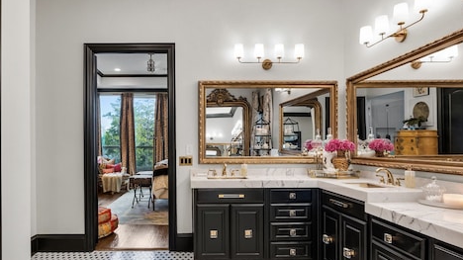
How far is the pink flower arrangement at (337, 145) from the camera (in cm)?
306.0
